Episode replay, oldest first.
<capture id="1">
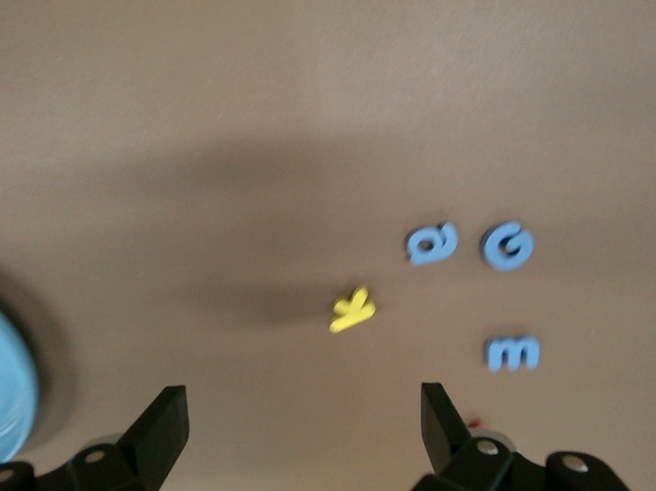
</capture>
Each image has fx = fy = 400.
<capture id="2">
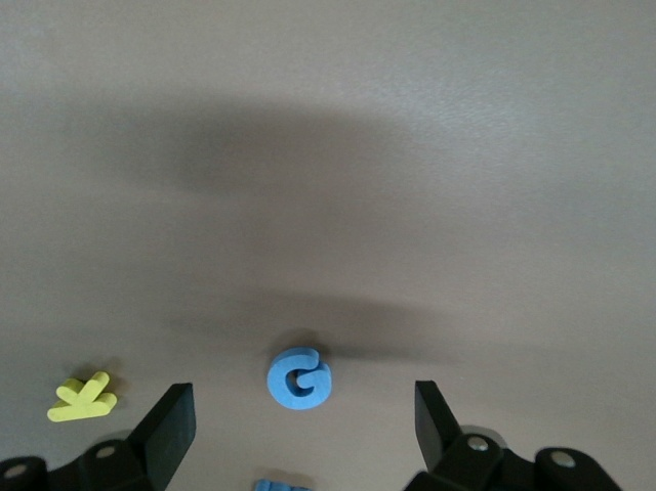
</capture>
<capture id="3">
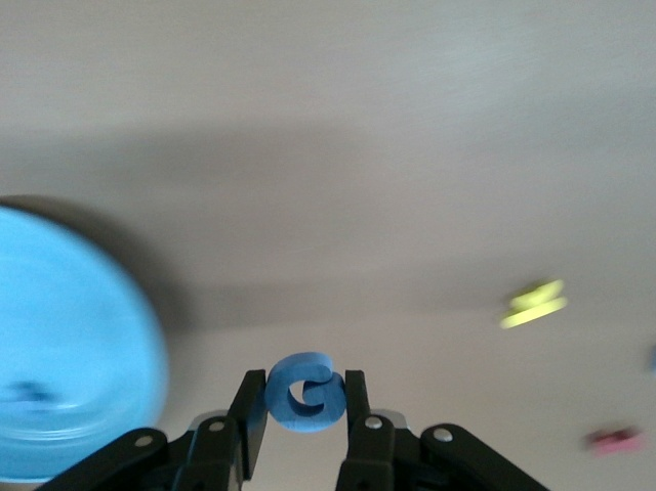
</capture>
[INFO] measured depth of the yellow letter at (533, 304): 258 millimetres
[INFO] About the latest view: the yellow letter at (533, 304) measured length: 41 millimetres
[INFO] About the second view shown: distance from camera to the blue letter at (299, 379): 196 millimetres
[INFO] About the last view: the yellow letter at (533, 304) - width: 21 millimetres
